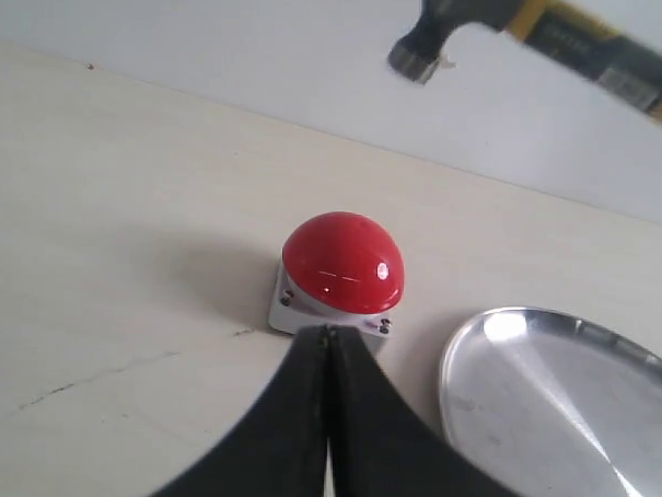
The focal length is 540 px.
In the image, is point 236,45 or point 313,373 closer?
point 313,373

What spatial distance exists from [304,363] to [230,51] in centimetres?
58.3

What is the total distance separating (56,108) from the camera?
532 millimetres

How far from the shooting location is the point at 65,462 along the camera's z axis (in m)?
0.274

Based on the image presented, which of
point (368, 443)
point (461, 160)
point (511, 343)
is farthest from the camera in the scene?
point (461, 160)

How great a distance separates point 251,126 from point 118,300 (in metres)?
0.323

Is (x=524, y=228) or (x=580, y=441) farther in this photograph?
(x=524, y=228)

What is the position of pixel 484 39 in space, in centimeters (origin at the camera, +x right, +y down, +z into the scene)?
(17.0, -23.2, 59.5)

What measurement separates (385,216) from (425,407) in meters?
0.231

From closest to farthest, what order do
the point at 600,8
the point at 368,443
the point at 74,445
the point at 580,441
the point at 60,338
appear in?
1. the point at 368,443
2. the point at 74,445
3. the point at 60,338
4. the point at 580,441
5. the point at 600,8

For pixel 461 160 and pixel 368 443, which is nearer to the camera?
pixel 368 443

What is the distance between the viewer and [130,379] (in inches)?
12.62

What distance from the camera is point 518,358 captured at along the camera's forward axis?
0.429 m

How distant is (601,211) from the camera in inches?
28.31

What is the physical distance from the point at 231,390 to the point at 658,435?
1.034ft

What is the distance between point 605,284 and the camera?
57.0cm

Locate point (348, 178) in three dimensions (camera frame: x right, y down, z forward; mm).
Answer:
(19, -77, 593)

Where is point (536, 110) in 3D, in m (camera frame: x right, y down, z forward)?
(0.247, -0.167, 0.647)

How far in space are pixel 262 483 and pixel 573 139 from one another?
701mm

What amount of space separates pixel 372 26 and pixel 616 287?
380 mm

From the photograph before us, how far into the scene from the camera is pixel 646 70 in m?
0.242

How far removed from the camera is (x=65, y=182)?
445 mm

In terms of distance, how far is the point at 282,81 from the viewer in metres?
0.635
